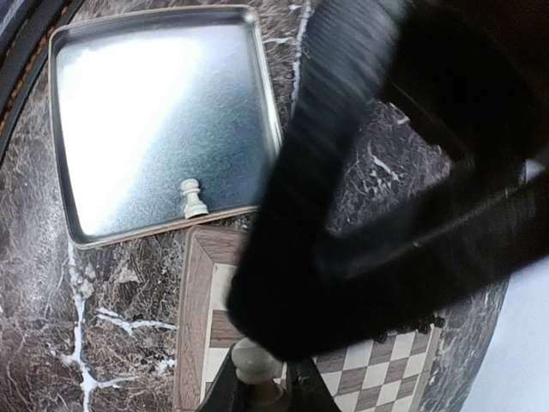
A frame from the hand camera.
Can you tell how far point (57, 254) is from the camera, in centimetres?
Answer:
17.5
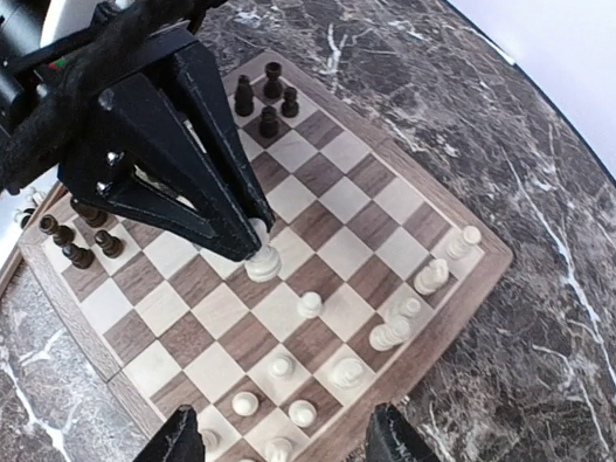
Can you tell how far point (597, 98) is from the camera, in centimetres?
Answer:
36.5
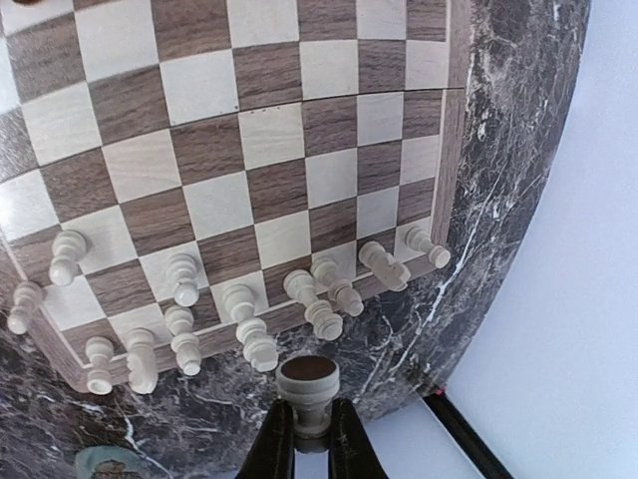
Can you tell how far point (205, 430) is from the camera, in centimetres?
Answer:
30.6
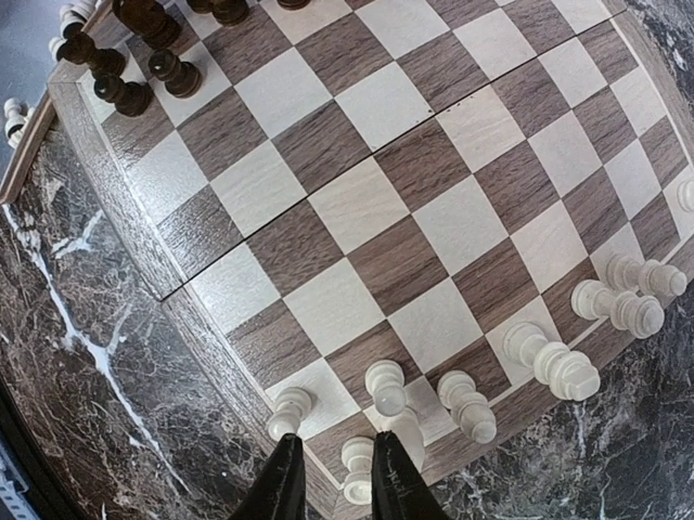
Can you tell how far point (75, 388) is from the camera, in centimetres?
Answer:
18.7
